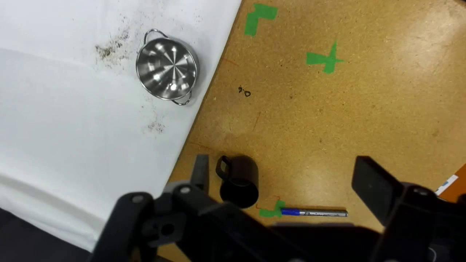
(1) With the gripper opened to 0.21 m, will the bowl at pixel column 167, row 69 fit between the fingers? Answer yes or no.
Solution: yes
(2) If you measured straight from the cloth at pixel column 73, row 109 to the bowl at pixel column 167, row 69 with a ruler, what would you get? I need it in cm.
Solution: 26.9 cm
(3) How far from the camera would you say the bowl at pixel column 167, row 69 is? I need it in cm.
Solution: 52.0 cm
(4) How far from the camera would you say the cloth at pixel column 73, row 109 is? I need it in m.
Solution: 0.617 m
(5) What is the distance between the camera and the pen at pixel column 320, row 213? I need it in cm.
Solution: 67.8 cm
